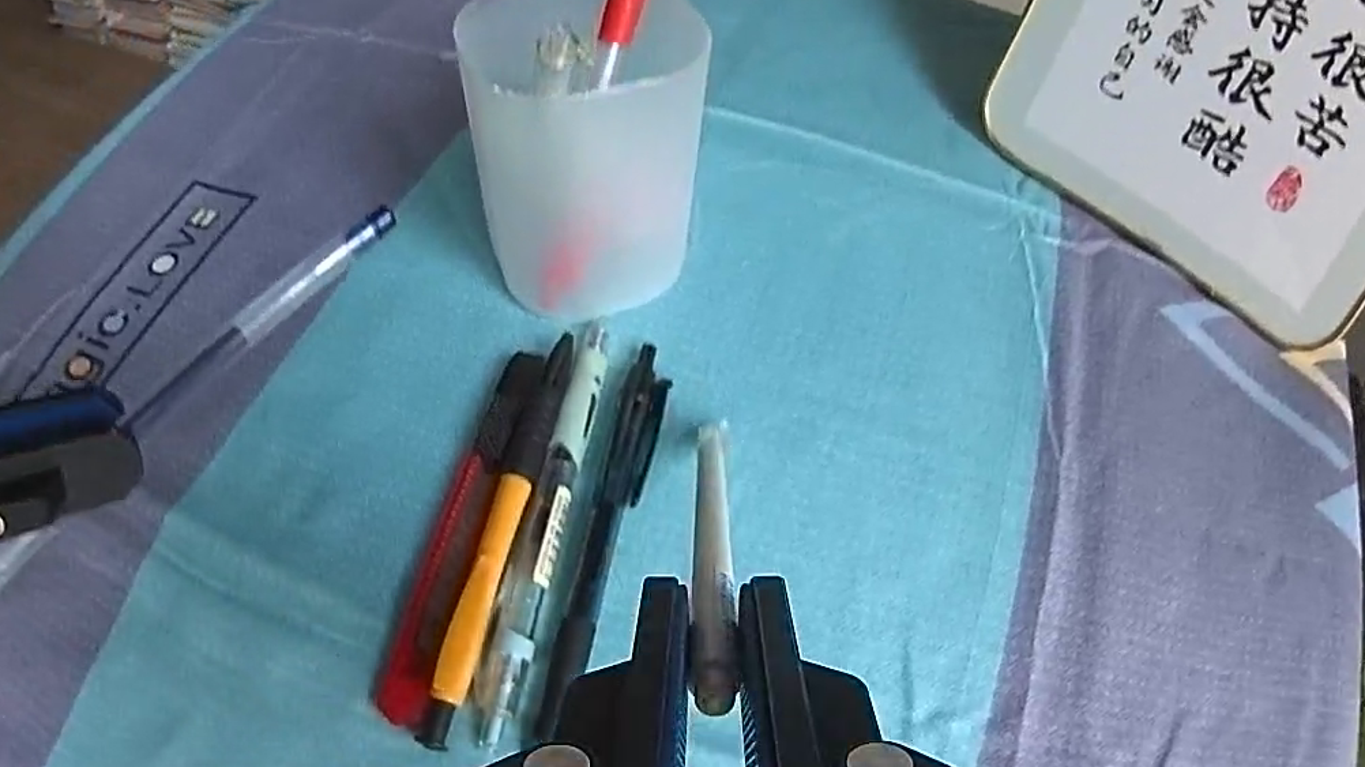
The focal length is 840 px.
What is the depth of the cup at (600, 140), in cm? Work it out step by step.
Real size ≈ 6.7 cm
Endpoints: (475, 162), (701, 124)
Size in the image = √((701 - 475)² + (162 - 124)²) = 229 px
Depth = focal length · real size / size in the image = 840 · 6.7 / 229 = 24.6 cm
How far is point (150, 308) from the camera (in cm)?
27.1
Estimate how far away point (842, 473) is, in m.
0.260
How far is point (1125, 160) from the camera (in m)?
0.322
